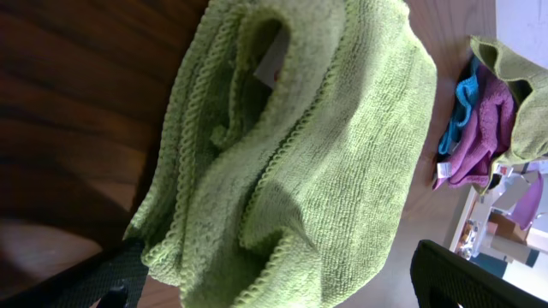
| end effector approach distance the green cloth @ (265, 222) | 6 millimetres. |
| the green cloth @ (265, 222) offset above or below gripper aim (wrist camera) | 8 millimetres up. |
